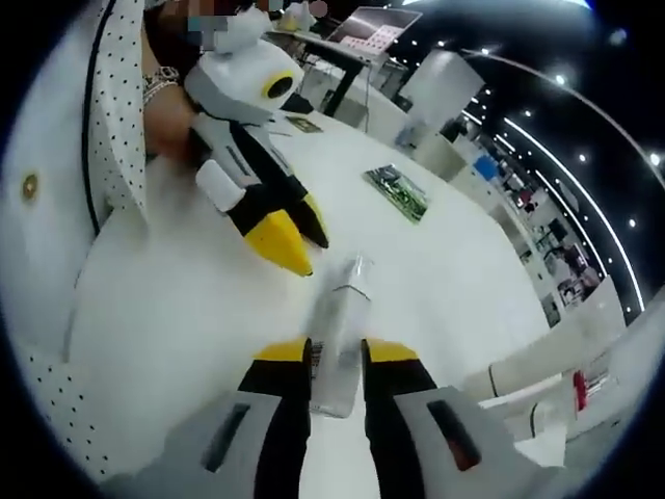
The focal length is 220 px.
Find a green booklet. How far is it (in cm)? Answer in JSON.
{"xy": [396, 192], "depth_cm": 38.8}
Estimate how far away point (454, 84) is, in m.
3.051
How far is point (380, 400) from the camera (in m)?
0.064
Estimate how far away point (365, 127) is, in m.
1.796
